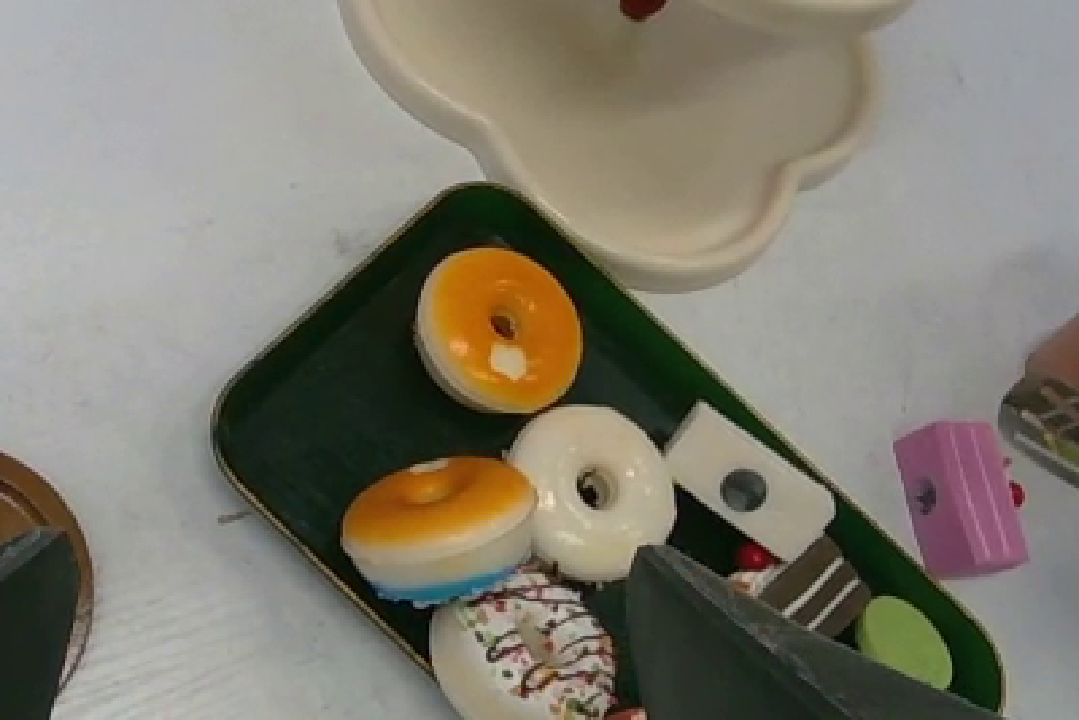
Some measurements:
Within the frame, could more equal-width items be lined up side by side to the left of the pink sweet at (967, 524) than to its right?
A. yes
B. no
A
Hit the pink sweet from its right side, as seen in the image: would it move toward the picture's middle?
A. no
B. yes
B
